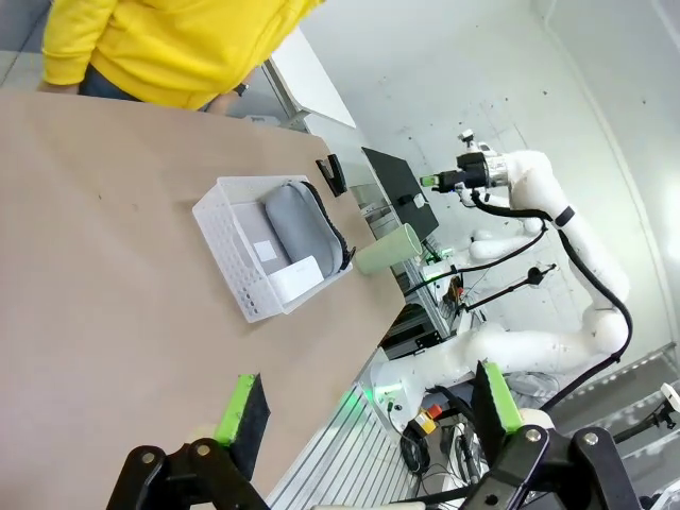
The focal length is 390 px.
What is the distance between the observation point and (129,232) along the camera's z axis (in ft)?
1.419

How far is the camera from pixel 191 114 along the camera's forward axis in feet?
2.121

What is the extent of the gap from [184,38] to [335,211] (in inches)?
23.41

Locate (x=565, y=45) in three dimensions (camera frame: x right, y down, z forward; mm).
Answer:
(1656, -1581, 2169)

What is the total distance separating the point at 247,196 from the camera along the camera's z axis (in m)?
0.652

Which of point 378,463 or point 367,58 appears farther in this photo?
point 367,58

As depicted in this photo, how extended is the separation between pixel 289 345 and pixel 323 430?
0.304m

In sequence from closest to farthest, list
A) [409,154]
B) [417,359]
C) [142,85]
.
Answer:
[142,85] → [417,359] → [409,154]

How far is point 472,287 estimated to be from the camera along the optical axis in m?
2.931

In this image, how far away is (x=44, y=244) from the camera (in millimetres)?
320

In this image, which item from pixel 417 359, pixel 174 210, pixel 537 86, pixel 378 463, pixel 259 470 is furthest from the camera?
pixel 537 86

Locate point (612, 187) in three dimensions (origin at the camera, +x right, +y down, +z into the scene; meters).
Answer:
(2.038, -0.548, 2.345)

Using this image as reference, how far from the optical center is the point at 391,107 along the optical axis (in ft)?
9.441

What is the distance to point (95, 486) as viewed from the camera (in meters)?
0.261

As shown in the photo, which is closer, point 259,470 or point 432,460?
point 259,470

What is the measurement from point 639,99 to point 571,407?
2379 mm

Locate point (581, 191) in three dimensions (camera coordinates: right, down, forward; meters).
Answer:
(1.806, -0.515, 2.460)

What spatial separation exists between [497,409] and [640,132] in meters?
2.934

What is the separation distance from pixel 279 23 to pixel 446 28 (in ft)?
7.723

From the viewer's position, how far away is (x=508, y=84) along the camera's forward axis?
2.497 meters

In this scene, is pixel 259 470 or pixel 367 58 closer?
pixel 259 470

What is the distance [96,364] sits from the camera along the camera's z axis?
1.068 feet

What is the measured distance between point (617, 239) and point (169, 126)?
3027 mm
